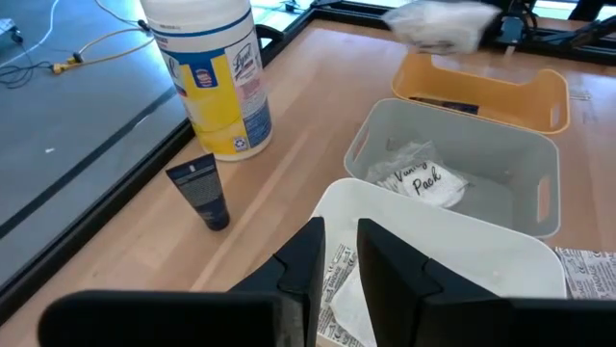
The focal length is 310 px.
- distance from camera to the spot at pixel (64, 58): 242.2 cm
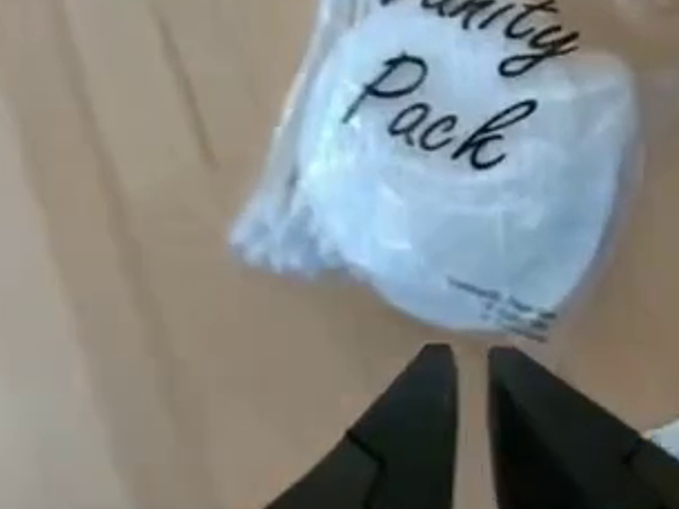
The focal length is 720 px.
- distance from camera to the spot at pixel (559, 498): 7.1 cm
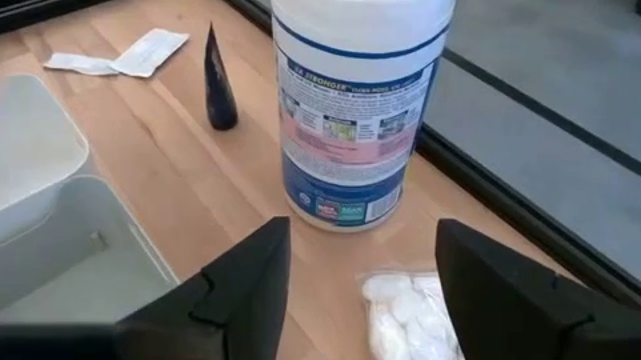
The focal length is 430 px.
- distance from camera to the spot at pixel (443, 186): 39.7 cm
